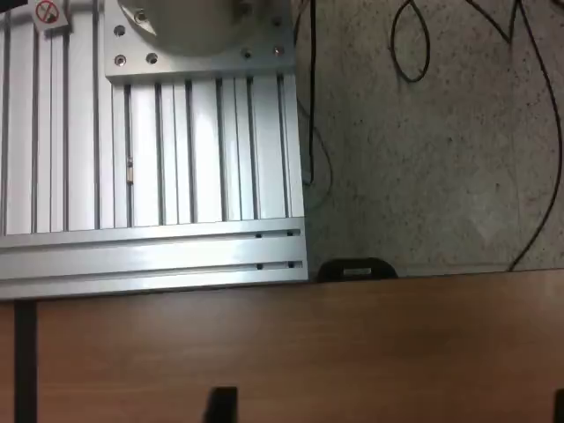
Compute the norm of the vector from the speckled floor at (440, 159) to the spot at pixel (442, 263). [mm] Tell me briefly.
=> Roughly 234 millimetres in a straight line.
How far does the camera sit from the spot at pixel (393, 18) (mm)? Tell me briefly.
=> About 1252 millimetres.
Find the depth of the spot at pixel (442, 263). [mm] Tell me briefly.
=> About 1179 millimetres.
How far does the camera sit from the speckled floor at (440, 159) (mm)? Tell me briefly.
=> Its depth is about 1208 millimetres.
